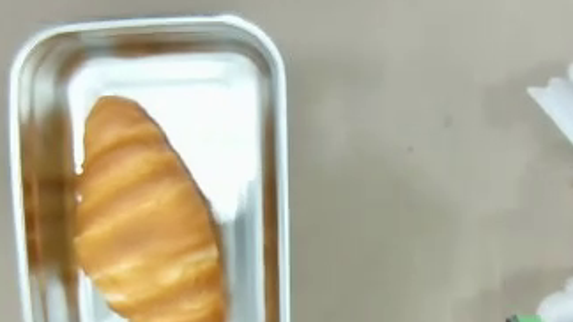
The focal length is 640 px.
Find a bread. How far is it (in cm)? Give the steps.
Position in the image: (149, 250)
Edges: (89, 273), (206, 203)
Apparent size = √((206 - 89)² + (273 - 203)²) = 136 px
Real size ≈ 6.7 cm
Distance from the camera = focal length × real size / apparent size = 640 × 6.7 / 136 = 31.5 cm
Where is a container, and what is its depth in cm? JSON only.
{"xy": [207, 75], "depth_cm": 32.6}
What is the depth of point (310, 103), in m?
0.333
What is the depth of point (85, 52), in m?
0.308
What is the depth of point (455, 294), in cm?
35.0
